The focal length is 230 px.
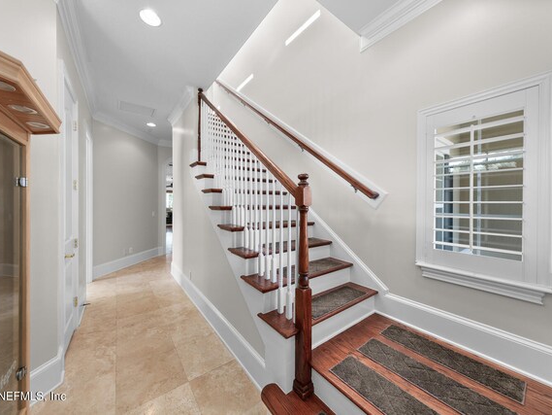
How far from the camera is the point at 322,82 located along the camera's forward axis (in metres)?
2.57

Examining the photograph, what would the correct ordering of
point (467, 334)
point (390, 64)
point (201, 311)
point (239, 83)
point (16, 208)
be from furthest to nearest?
point (239, 83)
point (201, 311)
point (390, 64)
point (467, 334)
point (16, 208)

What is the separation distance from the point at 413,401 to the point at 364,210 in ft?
4.54

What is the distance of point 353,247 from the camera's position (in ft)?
7.47

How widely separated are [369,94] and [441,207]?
1.17 meters

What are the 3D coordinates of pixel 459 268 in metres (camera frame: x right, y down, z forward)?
(1.28, 0.43, 1.66)

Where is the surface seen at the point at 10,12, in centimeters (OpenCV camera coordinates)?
(-159, -117, 129)

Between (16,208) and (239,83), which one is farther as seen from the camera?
(239,83)

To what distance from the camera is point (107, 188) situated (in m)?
4.16

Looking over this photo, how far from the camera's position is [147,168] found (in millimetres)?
5086

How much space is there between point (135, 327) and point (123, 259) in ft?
8.42

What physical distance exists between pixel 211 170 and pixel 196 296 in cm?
163

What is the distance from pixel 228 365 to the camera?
6.33ft

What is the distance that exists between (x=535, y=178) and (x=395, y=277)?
1079 mm

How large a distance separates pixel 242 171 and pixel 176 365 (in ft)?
5.76

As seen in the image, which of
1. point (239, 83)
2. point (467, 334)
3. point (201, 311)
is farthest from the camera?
point (239, 83)

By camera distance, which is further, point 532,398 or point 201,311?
point 201,311

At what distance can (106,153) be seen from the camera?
13.5ft

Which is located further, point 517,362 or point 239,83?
point 239,83

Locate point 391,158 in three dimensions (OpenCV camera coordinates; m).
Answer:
(0.98, -0.41, 1.99)

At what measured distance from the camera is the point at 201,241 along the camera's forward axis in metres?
2.77

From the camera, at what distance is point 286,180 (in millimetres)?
1499

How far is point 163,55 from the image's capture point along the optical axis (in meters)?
2.48
